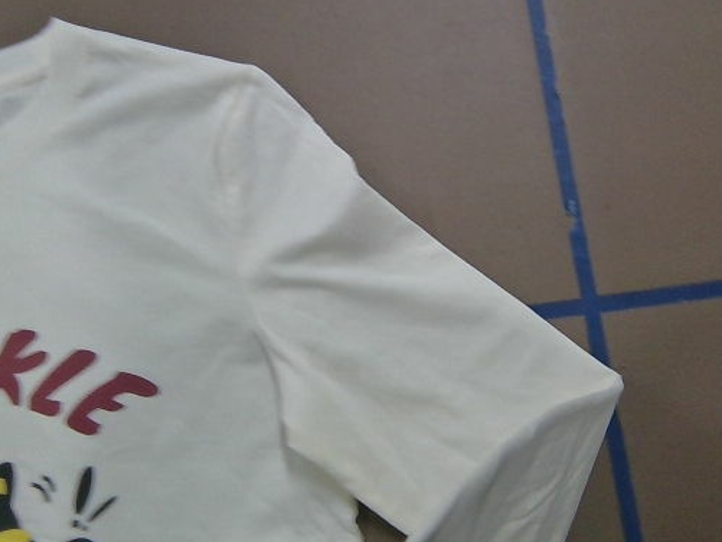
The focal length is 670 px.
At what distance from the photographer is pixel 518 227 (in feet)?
1.33

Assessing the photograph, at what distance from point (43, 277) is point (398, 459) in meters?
0.24

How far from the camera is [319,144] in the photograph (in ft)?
1.34

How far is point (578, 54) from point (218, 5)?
0.23 meters

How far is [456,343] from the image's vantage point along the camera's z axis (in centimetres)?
38.4

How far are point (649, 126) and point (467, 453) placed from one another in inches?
8.89

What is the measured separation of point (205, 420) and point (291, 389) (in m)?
0.06

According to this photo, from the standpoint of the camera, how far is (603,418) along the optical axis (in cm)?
35.6

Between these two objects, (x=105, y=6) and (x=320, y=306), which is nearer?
(x=320, y=306)

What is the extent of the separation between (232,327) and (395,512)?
142 mm

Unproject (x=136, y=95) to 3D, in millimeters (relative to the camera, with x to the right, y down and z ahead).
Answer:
(-145, -113, 423)

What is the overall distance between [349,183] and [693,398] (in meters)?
0.23

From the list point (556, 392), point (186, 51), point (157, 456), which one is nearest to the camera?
point (556, 392)

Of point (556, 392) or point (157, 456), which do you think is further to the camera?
point (157, 456)

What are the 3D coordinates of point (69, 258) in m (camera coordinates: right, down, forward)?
(-0.181, -0.008, 0.412)

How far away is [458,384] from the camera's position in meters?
0.38

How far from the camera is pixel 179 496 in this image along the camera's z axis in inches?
15.44

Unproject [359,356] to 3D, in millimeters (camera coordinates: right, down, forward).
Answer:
(-1, 50, 389)

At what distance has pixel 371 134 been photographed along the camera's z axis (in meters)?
0.41

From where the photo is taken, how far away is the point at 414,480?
1.256ft

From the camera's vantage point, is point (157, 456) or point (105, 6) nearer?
point (157, 456)

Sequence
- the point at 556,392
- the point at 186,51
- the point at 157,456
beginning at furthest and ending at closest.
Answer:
1. the point at 186,51
2. the point at 157,456
3. the point at 556,392

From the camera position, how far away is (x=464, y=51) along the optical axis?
1.374 ft
